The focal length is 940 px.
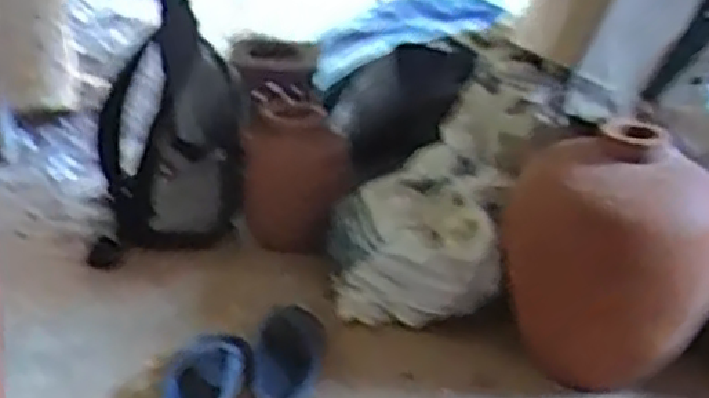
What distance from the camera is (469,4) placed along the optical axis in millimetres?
2322

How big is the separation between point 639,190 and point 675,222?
0.211 feet

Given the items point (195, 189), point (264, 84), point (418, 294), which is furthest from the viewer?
point (264, 84)

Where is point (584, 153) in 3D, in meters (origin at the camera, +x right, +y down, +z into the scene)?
(0.313, -0.062, 1.294)

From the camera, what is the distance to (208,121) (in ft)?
5.249

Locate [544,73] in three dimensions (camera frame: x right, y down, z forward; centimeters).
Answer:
(28.0, -18.5, 140.3)

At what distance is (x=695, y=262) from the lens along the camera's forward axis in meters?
1.299

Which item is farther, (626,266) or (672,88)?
(672,88)

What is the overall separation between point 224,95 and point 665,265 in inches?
30.41

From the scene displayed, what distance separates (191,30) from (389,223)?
0.505 metres

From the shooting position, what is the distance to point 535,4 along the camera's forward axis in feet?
6.806

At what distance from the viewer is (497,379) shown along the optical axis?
4.369ft

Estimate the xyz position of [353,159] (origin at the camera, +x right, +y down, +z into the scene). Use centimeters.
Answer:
(-0.2, -7.6, 179.3)

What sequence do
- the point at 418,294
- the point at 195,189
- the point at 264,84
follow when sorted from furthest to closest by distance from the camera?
the point at 264,84 > the point at 195,189 > the point at 418,294

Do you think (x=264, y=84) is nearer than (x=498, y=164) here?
No

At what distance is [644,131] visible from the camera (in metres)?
1.324

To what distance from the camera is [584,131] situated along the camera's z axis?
131.3 centimetres

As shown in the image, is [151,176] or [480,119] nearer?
[480,119]

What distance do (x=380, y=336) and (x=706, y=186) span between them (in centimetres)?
51.3

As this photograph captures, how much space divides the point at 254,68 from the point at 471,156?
74.9 cm

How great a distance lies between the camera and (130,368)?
1358 mm

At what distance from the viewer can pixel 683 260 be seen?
1304mm

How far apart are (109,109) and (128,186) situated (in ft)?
0.530
